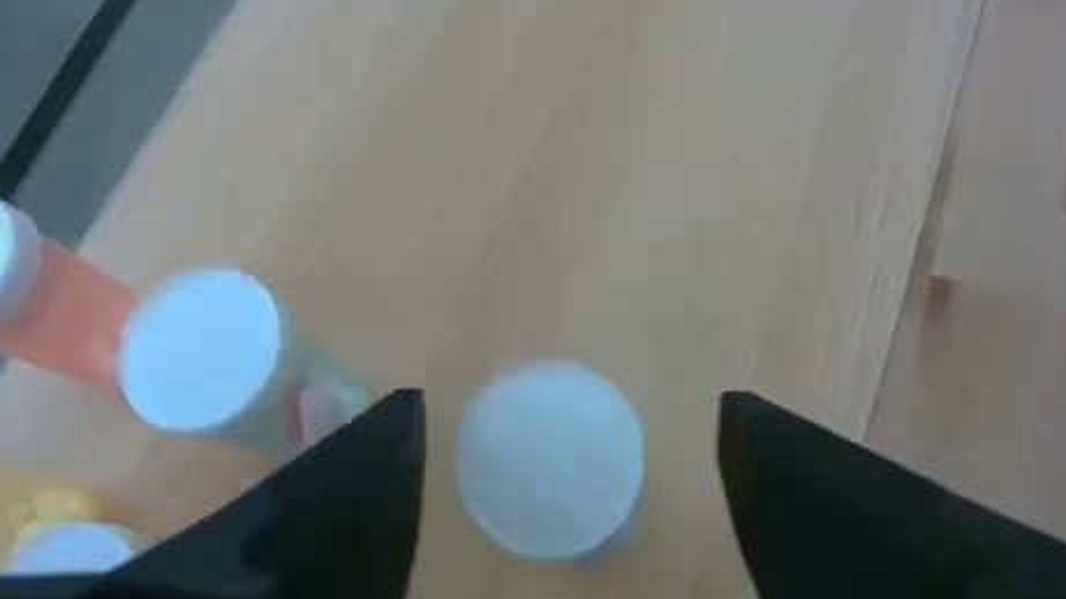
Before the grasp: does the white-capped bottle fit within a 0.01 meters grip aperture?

No

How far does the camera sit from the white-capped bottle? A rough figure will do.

About 0.10 meters

